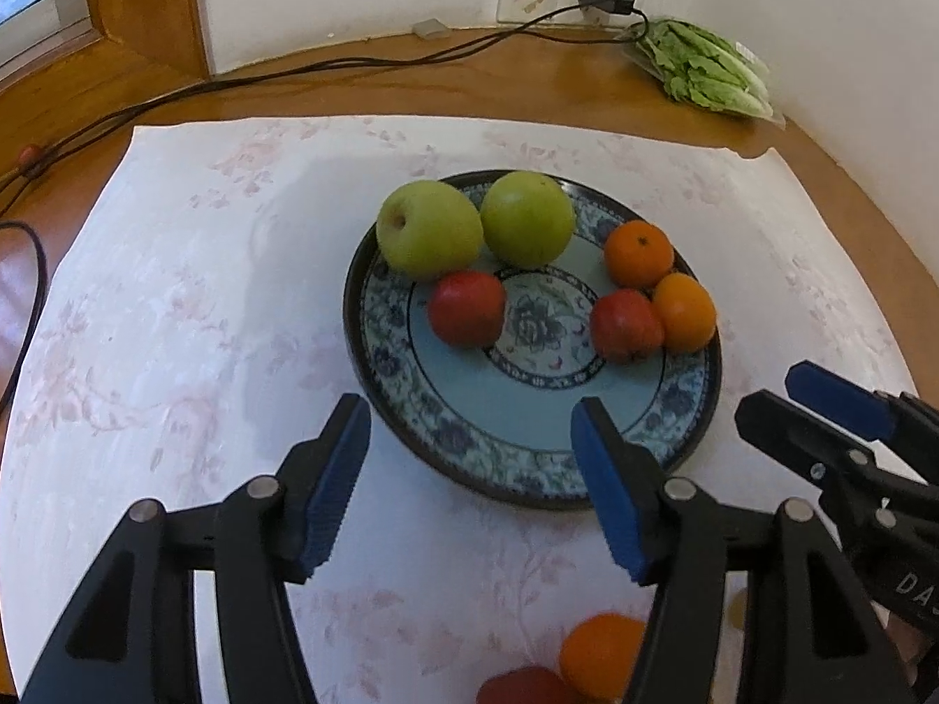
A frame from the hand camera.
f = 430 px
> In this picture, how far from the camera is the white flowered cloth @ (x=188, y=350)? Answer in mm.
160 millimeters
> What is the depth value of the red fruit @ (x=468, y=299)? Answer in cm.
16.0 centimeters
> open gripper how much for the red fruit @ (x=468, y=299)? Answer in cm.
2.9 centimeters
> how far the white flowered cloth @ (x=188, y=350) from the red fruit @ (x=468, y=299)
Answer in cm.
12.6 centimeters
